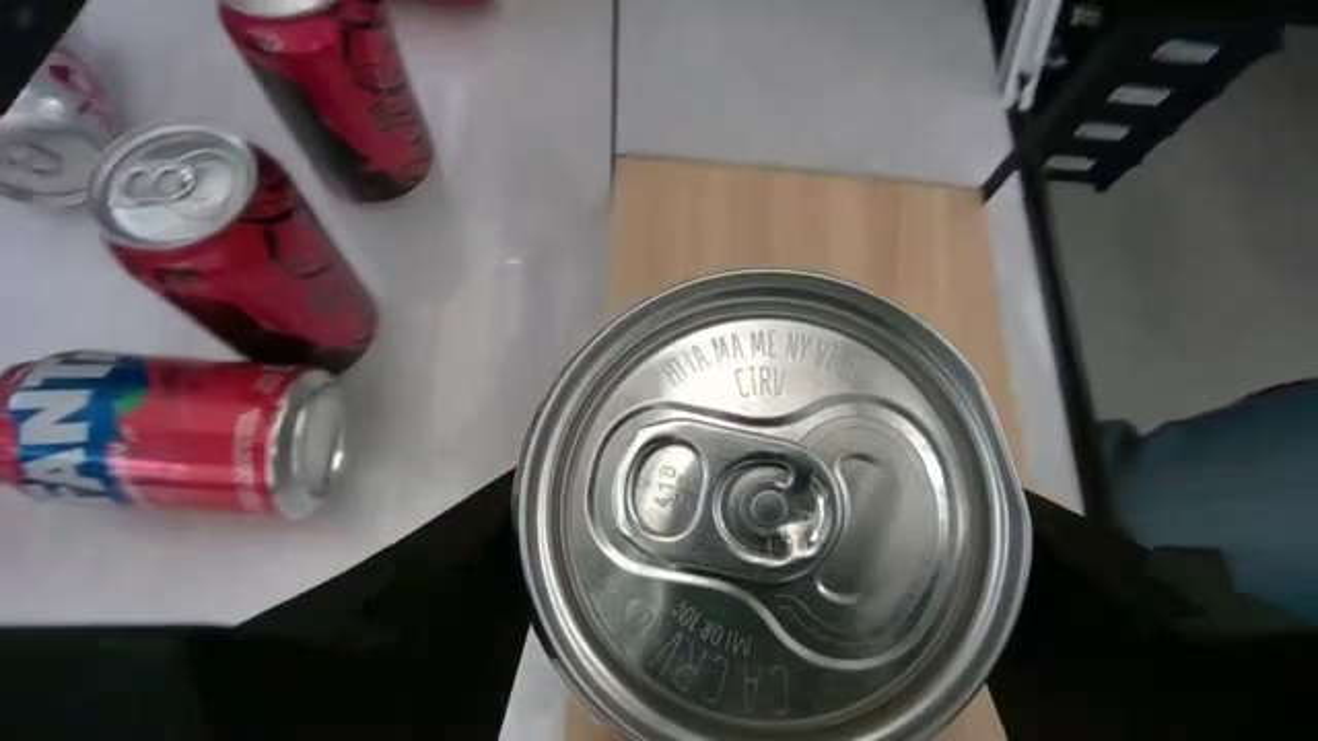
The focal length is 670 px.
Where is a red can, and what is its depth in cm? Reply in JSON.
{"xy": [318, 44], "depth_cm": 27.0}
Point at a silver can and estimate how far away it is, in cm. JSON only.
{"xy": [56, 124], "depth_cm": 31.5}
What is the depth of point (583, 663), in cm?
7.3
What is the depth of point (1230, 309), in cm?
133.4
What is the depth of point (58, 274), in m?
0.341
